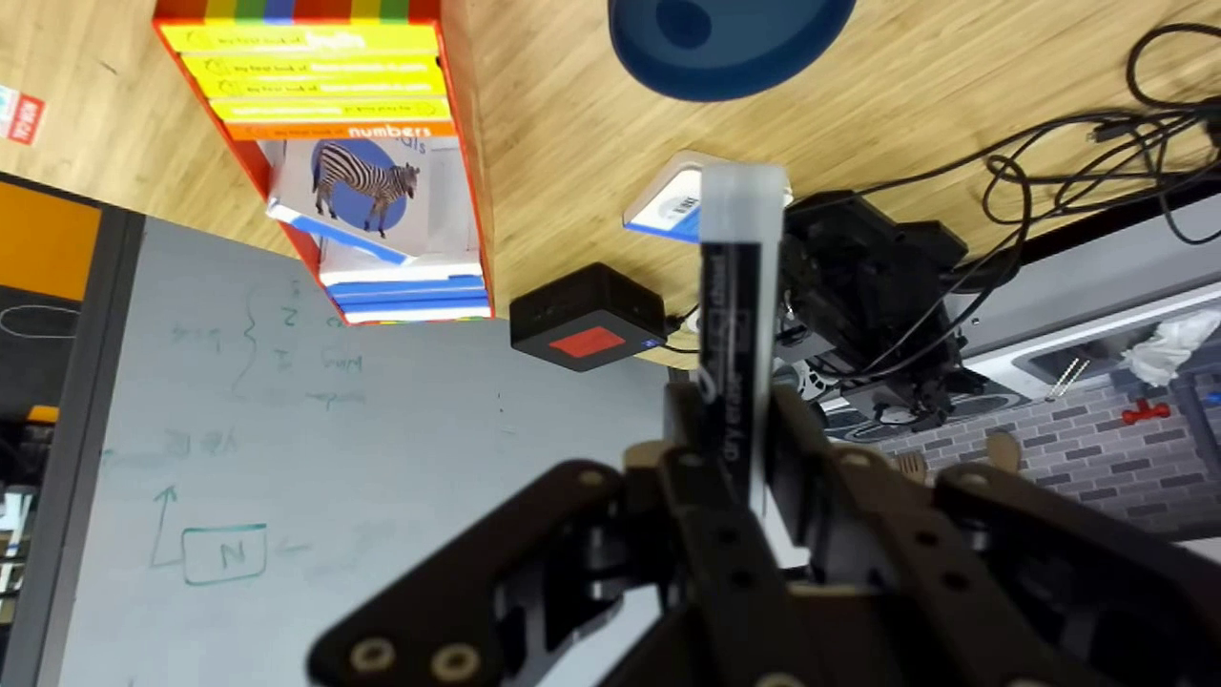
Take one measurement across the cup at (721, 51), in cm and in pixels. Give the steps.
True size ≈ 8.2 cm
Edge pixels: (615, 51), (823, 51)
Size in the image = 823 − 615 = 208 px
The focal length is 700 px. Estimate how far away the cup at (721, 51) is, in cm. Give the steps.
Depth = focal length × true size / size in the image = 700 × 8.2 / 208 = 27.6 cm
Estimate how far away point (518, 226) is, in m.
0.595
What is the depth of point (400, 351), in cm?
132.2
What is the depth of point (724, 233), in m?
0.148
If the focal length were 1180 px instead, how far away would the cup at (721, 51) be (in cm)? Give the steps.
Depth = focal length × true size / size in the image = 1180 × 8.2 / 208 = 46.5 cm
